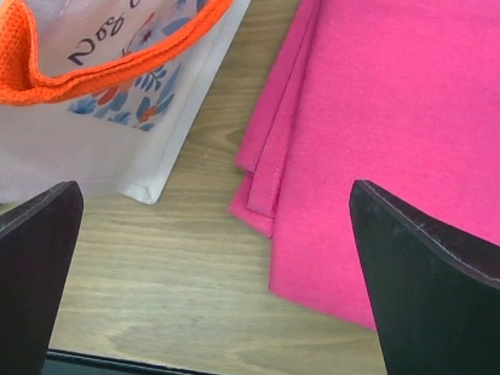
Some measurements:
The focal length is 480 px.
<question>Would the orange handle be in the half of this photo touching the neighbouring image if the neighbour went on the left?</question>
<answer>Yes.</answer>
<question>After turning this image 90 degrees to the right, is the orange handle in the bottom or top half?</question>
<answer>Top.</answer>
